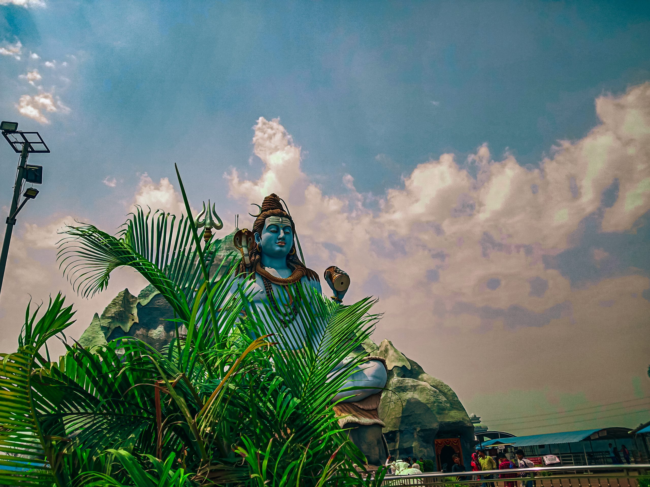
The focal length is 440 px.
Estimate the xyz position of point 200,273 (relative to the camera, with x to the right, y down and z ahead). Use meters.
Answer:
(-0.54, 0.13, 1.90)

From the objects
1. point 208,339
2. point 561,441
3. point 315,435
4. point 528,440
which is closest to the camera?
point 315,435

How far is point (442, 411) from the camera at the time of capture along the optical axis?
698 inches

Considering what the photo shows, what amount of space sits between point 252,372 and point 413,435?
58.3 ft

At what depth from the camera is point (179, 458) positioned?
1511 mm

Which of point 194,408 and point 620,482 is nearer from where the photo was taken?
point 194,408

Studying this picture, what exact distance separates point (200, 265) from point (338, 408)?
4.43m

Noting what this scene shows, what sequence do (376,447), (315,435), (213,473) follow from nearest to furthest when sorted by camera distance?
(213,473), (315,435), (376,447)

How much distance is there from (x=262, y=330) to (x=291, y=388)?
28cm

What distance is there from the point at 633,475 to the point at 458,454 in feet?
51.0

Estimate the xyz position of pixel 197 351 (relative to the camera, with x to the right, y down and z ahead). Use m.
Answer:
(-0.42, 0.36, 1.43)

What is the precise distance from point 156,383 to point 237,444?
387 mm

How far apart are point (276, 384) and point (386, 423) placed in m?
16.3

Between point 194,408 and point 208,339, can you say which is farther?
point 208,339

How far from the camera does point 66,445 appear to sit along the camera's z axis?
1.37 meters

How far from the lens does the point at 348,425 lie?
216 inches

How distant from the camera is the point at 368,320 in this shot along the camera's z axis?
183cm

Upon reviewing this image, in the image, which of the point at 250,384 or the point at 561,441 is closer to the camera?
the point at 250,384

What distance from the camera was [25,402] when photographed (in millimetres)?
1308

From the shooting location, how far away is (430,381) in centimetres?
2008

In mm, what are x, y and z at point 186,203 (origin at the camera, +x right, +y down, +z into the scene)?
(-441, -126, 1383)

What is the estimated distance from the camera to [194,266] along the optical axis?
80.9 inches

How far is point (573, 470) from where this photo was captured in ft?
15.7
